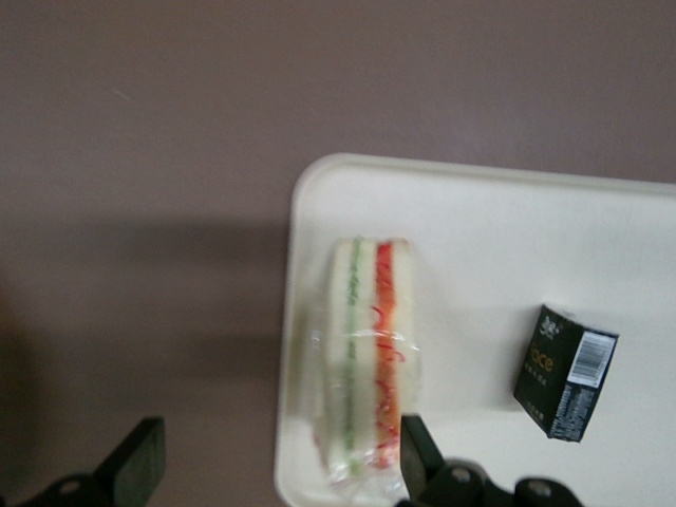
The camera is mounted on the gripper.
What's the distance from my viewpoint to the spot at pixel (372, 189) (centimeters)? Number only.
27.8

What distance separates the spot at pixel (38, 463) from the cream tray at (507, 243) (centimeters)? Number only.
38.2

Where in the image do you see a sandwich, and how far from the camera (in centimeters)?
(364, 360), 21.6 cm

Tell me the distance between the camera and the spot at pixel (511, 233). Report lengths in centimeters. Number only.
28.2

